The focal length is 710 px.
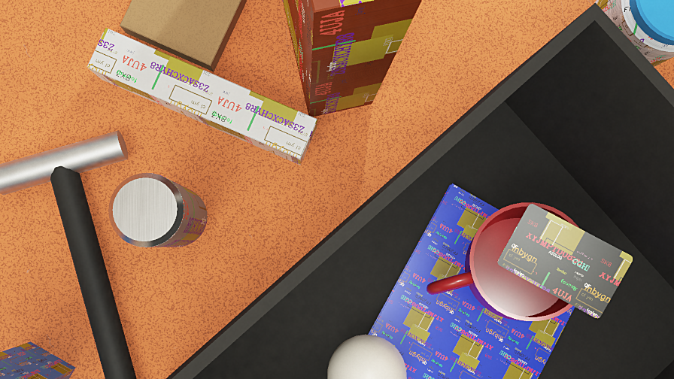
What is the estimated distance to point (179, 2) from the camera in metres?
0.626

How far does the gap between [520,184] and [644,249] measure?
123 millimetres

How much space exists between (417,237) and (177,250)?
21.4 cm

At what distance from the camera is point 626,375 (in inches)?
25.18

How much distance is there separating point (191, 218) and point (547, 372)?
34.4cm

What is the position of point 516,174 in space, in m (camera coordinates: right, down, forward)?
(0.164, -0.014, 0.649)

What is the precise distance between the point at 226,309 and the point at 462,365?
21.3cm

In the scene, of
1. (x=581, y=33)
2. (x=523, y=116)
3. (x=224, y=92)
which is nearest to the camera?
(x=581, y=33)

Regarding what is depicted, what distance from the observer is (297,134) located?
0.599m

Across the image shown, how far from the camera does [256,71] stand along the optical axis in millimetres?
649

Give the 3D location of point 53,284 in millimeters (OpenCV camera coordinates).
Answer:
(-249, 84, 625)

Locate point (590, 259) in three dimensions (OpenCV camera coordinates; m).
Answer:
(0.192, 0.053, 0.538)

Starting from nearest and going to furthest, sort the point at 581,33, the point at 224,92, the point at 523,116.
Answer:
1. the point at 581,33
2. the point at 224,92
3. the point at 523,116

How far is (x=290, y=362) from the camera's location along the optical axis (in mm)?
626

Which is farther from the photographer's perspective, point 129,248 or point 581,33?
point 129,248

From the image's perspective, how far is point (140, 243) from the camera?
50.1cm

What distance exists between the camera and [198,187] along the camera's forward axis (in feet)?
2.093

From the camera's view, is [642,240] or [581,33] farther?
[642,240]

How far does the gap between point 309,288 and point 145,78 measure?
0.229 m

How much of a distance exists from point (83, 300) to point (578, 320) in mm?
436

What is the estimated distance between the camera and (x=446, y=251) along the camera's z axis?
0.631 metres

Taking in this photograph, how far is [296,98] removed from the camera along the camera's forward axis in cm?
64.8
